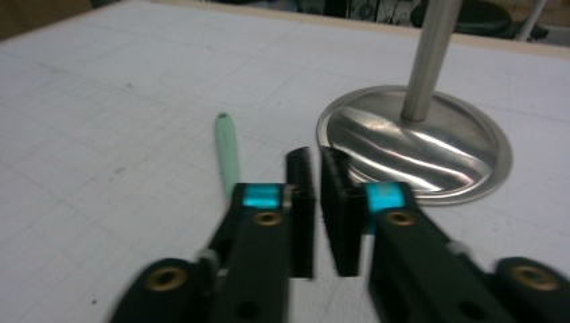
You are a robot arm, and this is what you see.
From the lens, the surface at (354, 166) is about 20.8 cm away.
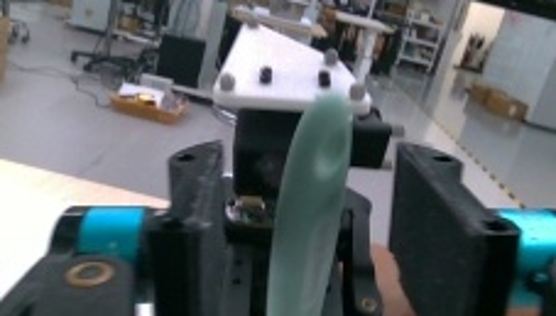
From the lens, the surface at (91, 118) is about 257.0 cm away.
